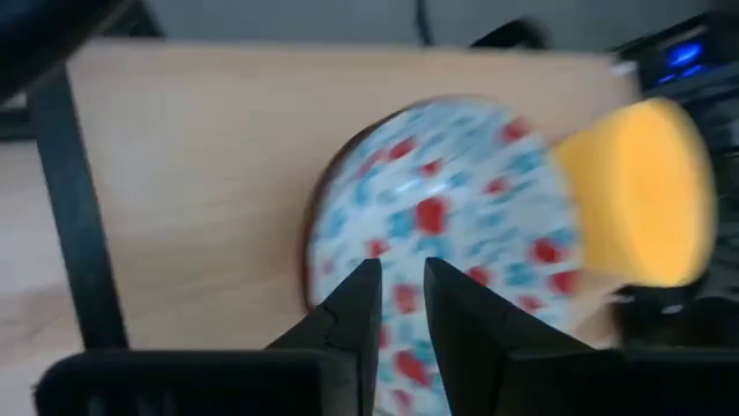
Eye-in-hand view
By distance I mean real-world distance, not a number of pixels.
Any idea how far the point at (418, 22) is from the point at (321, 98)?
Answer: Roughly 1361 millimeters.
Any idea how far the point at (453, 163) is from the point at (520, 140)?
Answer: Roughly 33 millimeters.
Any idea how far the point at (112, 220) is from the point at (221, 372)?
Answer: Roughly 134 millimeters.
the depth at the point at (659, 195)?
Answer: It's 271 millimeters away.
